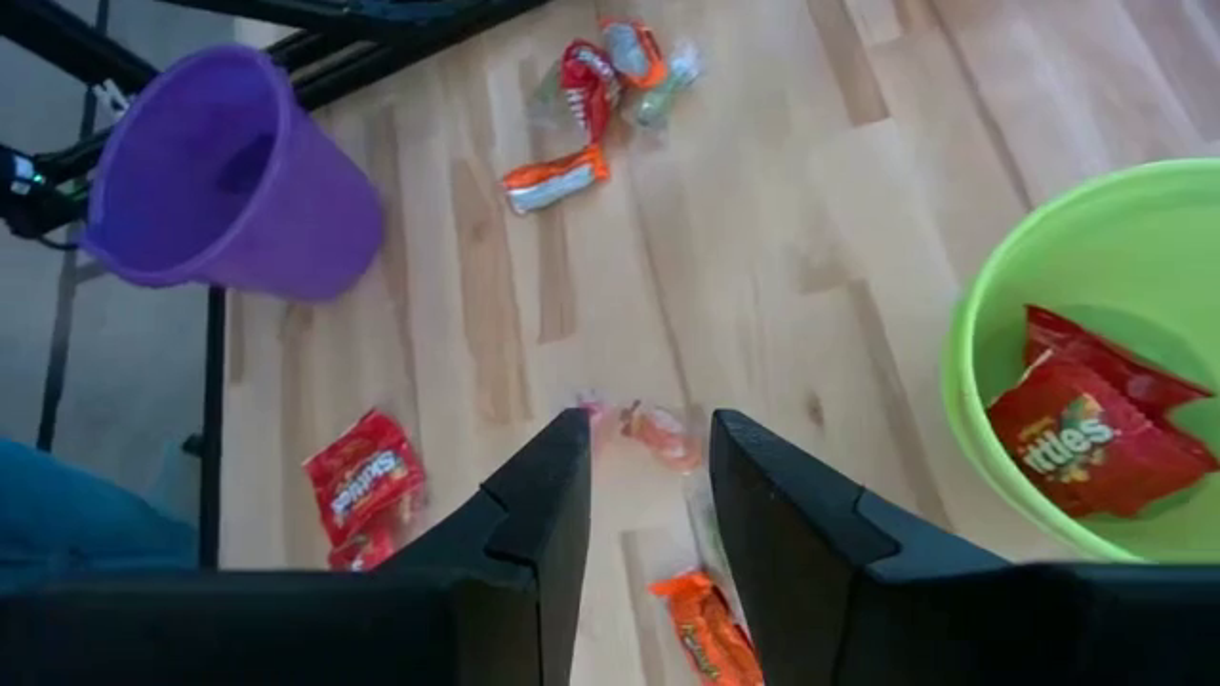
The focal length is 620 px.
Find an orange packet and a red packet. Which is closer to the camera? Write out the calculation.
Orange packet: pixel (721, 658), depth ~ 31.7 cm
Red packet: pixel (366, 469), depth ~ 42.6 cm
Compare the depths: 31.7 < 42.6
Answer: orange packet
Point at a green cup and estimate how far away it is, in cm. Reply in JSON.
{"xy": [1108, 258], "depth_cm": 27.2}
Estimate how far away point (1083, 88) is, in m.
0.343
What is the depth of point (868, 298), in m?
0.354
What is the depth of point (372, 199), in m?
0.479
